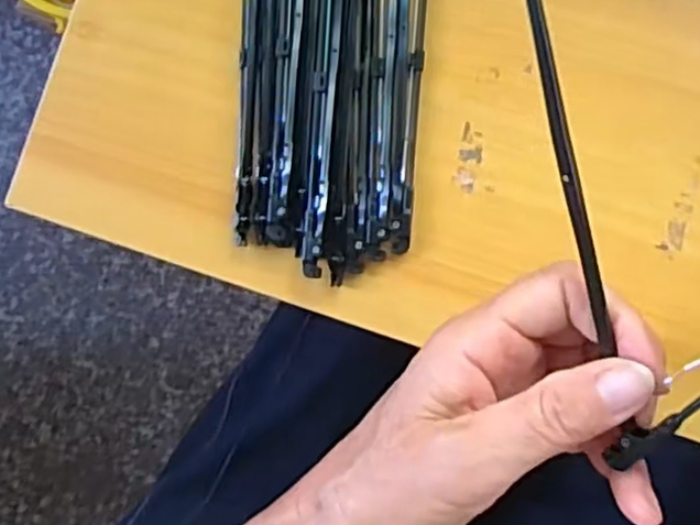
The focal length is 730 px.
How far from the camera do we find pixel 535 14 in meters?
0.209

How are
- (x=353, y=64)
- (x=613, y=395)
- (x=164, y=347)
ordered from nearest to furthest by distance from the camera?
(x=613, y=395) < (x=353, y=64) < (x=164, y=347)

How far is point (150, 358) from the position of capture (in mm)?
889

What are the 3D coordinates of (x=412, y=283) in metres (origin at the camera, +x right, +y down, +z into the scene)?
(0.028, 0.007, 0.322)

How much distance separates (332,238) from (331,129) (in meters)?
0.048

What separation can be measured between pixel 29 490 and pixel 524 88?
81.0cm

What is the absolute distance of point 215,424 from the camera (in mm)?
445

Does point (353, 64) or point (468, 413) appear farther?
point (353, 64)

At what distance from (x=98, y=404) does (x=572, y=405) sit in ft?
2.517

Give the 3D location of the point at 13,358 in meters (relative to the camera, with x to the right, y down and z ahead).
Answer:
(-0.401, 0.108, 0.902)

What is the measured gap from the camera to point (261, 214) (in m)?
0.323

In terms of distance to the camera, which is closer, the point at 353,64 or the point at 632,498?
the point at 632,498

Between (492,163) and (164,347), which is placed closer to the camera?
(492,163)

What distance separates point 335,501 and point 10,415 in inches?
30.18

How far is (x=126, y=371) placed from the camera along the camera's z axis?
0.891 m

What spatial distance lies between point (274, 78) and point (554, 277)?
155mm

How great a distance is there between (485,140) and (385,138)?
1.75 inches

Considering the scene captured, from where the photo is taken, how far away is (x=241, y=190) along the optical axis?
0.325 metres

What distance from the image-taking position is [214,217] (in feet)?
1.097

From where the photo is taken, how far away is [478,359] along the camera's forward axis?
0.241 meters

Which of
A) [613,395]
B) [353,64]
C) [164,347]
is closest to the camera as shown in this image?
[613,395]

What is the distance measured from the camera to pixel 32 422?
89.6 centimetres

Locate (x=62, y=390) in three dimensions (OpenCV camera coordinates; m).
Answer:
(-0.339, 0.144, 0.896)
